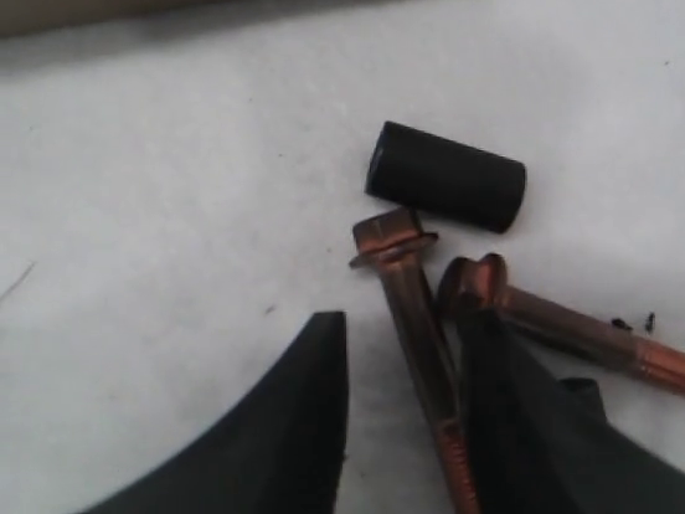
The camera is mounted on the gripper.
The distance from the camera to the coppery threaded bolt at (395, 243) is 13.5cm.
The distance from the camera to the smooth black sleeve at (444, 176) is 13.8cm.
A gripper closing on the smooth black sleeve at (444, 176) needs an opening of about 1.8cm.
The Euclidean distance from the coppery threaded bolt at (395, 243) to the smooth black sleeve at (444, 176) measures 1.9cm.
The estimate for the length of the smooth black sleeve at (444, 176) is 3.6cm.
